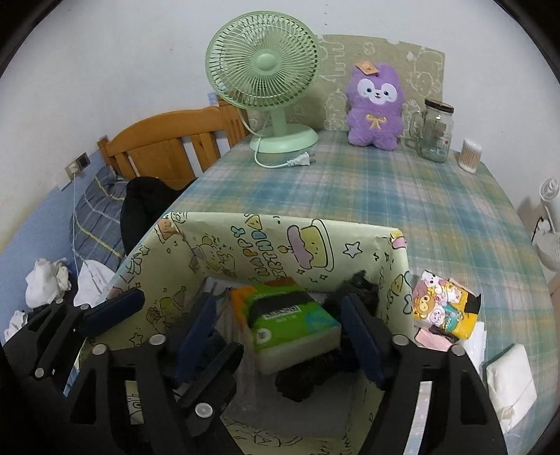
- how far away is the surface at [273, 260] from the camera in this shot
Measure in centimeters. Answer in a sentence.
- The depth is 17.5 cm.
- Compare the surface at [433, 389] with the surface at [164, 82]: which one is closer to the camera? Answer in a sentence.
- The surface at [433, 389] is nearer.
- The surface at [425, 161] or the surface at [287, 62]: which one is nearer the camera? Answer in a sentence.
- It's the surface at [287, 62].
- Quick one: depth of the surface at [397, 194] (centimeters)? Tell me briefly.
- Around 30.8 cm.
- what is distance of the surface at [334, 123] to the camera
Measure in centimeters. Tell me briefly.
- 52.1 cm.
